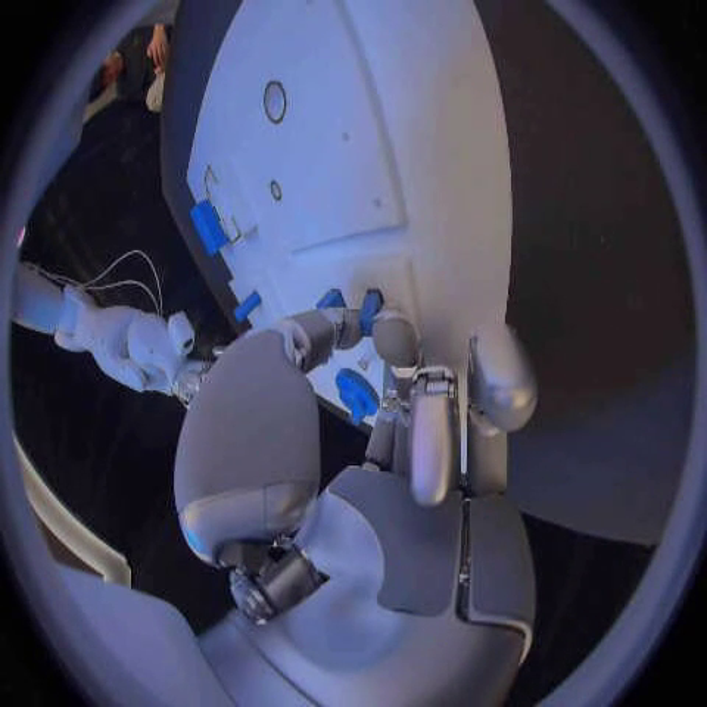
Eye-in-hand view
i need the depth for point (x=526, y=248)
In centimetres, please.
approx. 6.3 centimetres
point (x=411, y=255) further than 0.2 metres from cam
no
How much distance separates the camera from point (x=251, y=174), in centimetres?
approx. 12.5 centimetres
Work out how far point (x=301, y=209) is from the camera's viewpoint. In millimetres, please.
approx. 118 millimetres
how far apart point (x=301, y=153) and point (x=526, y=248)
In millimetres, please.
approx. 122 millimetres
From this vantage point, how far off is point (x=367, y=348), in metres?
approx. 0.172 metres
